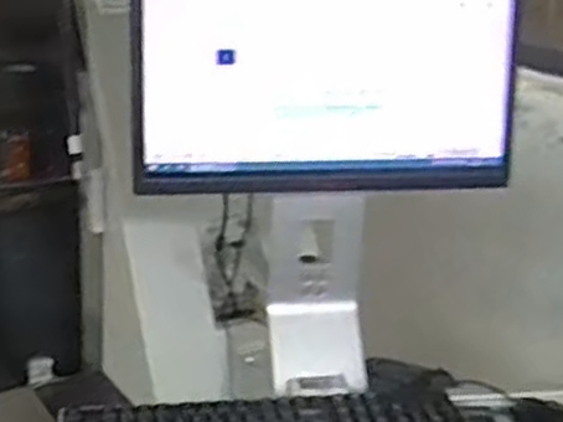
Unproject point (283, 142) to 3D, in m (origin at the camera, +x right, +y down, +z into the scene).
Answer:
(0.002, -0.079, 1.065)

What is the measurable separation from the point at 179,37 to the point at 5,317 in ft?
2.587

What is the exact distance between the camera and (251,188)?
109.6cm

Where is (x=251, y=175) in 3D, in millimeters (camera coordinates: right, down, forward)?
(-35, -41, 1076)

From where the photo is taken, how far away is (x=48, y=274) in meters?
1.646

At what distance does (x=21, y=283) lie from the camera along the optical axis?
1611 mm

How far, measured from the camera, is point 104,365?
1.402m

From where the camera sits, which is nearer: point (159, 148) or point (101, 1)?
point (159, 148)

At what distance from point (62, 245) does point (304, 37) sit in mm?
788

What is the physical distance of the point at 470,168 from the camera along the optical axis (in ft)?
3.567

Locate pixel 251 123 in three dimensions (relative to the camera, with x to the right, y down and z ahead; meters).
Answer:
(-0.034, -0.099, 1.050)

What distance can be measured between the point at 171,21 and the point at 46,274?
2.565 feet

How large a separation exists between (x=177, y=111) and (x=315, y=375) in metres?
0.360

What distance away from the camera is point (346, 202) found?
3.675ft

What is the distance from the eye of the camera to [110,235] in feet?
4.318

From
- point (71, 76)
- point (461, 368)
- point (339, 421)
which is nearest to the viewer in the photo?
point (339, 421)

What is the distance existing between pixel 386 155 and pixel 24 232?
2.556 feet

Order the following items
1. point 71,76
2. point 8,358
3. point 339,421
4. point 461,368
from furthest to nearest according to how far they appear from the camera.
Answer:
point 461,368
point 8,358
point 71,76
point 339,421

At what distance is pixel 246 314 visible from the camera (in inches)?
52.75

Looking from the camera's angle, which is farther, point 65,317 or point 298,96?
point 65,317

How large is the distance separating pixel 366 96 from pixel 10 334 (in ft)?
2.732

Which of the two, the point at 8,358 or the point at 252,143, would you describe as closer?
the point at 252,143

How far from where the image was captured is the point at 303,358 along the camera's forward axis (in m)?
1.141
